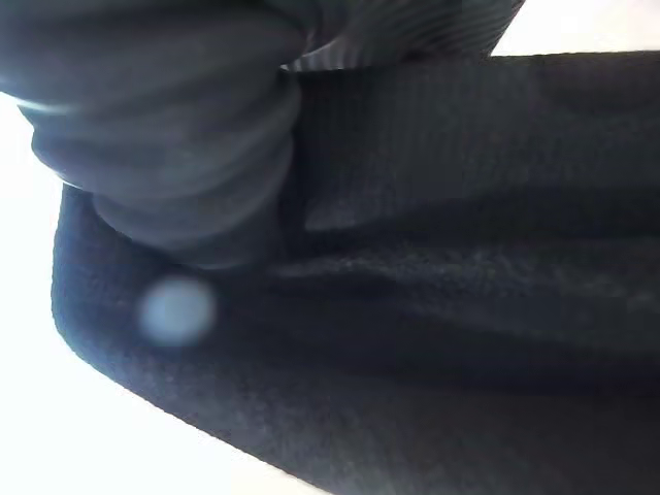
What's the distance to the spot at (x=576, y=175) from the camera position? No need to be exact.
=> 0.07 m
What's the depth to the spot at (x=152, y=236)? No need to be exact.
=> 0.07 m
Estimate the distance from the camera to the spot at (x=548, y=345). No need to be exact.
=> 0.06 m
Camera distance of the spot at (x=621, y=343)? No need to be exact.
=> 0.06 m
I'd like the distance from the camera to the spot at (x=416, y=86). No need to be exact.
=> 0.07 m
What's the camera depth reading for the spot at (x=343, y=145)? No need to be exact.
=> 0.07 m
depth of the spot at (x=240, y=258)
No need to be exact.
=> 0.07 m
